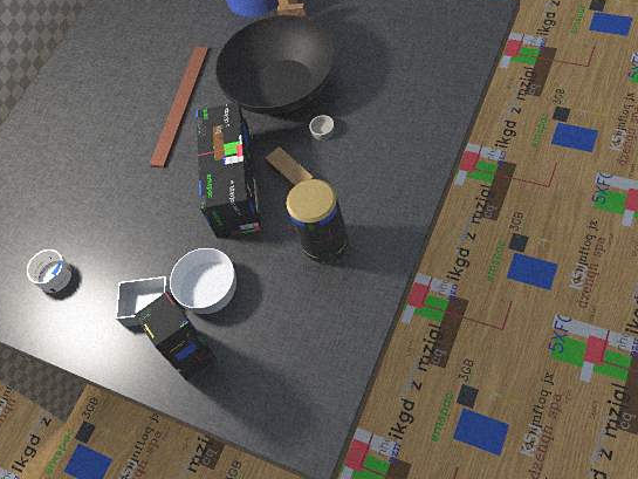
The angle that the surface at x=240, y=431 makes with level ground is 0°.
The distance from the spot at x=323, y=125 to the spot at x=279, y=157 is 3.6 inches.
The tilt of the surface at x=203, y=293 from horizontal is 0°.
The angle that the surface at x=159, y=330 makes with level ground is 0°.
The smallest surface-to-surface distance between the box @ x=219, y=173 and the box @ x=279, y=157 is 0.8 inches.
